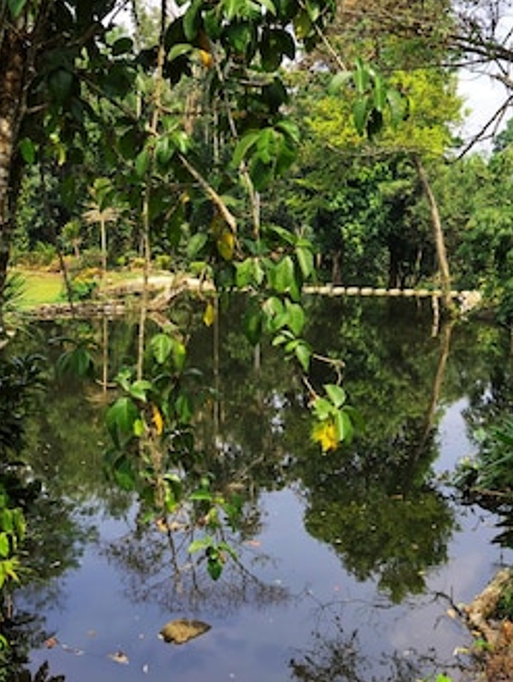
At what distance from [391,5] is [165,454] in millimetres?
8710

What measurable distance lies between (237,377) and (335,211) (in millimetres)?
14874

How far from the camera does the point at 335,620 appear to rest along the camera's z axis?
612cm

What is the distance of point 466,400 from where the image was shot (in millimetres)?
13076

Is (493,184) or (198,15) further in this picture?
(493,184)

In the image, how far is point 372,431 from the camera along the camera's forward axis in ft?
37.1

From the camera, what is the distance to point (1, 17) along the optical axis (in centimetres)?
350

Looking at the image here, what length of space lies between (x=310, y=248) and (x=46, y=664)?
3689 millimetres

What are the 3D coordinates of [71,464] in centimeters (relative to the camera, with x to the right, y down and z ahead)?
(-202, 135, 990)

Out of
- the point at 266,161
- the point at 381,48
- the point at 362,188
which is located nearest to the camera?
the point at 266,161

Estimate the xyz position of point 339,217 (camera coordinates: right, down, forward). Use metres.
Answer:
(2.69, -3.99, 28.66)

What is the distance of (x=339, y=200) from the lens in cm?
2730

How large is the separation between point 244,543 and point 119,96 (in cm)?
486

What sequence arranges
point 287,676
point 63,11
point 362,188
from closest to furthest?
point 63,11, point 287,676, point 362,188

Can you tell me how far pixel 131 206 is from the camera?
335cm

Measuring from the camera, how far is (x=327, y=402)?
112 inches

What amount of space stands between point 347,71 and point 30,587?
513 centimetres

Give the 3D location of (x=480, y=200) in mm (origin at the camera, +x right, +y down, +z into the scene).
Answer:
(5560, -3474, 21832)

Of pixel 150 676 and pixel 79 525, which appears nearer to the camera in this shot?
pixel 150 676

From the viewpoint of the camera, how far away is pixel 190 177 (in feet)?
10.7

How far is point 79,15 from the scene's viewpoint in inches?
138

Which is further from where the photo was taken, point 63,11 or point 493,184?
point 493,184

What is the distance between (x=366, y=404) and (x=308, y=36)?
991 cm
